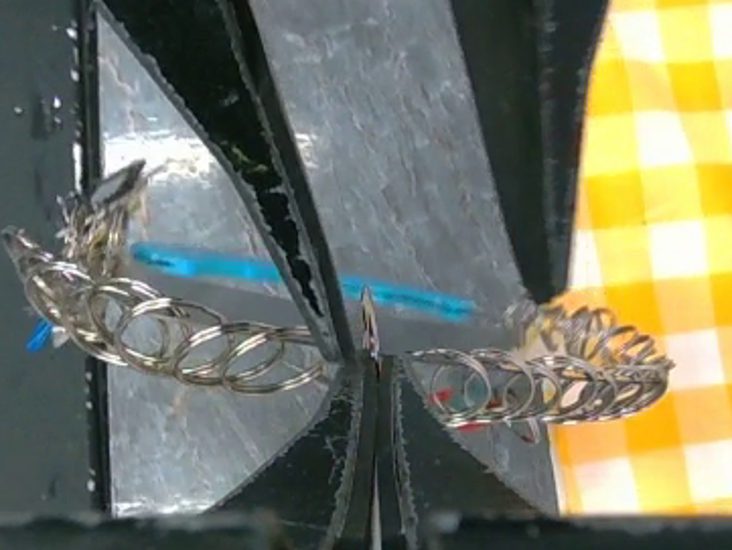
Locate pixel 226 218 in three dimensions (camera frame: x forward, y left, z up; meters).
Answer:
(0.340, 0.059, 0.024)

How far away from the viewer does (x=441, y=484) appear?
88 mm

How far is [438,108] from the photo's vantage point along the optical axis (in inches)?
13.96

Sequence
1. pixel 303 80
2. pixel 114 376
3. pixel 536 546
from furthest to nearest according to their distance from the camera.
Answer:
1. pixel 303 80
2. pixel 114 376
3. pixel 536 546

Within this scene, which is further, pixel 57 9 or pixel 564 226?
pixel 57 9

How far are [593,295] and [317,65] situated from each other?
15.9 cm

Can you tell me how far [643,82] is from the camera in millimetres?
358

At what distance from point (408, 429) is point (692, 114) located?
310mm

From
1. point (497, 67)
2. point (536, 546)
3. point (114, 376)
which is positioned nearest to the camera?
point (536, 546)

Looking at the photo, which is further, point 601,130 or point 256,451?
point 601,130

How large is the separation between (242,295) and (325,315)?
219 mm

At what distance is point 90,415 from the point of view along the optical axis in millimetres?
326

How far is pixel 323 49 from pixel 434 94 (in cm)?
5.3

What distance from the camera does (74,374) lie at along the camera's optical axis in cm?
32.6

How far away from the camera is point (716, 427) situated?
1.140ft

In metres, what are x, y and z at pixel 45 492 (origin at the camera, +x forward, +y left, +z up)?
(0.320, 0.128, -0.086)

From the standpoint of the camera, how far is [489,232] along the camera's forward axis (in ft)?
1.15

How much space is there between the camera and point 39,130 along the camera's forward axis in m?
0.34

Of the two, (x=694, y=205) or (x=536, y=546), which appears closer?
(x=536, y=546)

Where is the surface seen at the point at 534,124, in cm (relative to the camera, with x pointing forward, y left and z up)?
(10.5, -2.2, 2.0)

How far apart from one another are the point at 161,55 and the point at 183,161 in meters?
0.26

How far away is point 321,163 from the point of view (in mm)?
347
